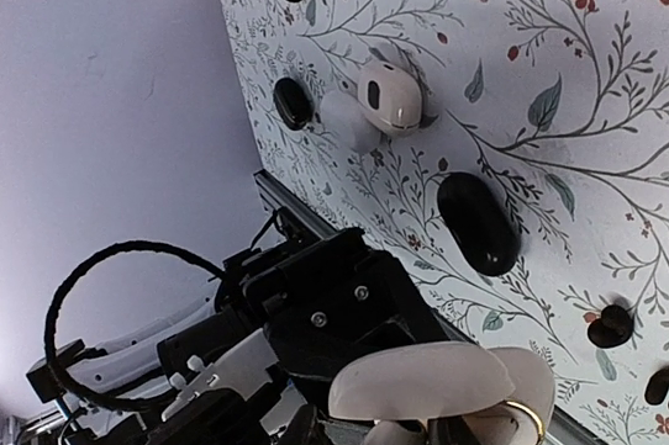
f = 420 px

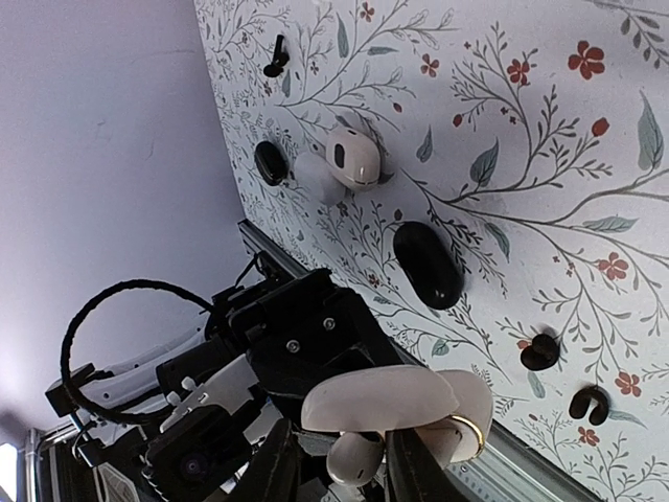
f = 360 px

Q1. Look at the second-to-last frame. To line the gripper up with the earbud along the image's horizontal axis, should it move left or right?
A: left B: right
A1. B: right

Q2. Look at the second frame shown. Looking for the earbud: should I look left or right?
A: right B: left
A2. A: right

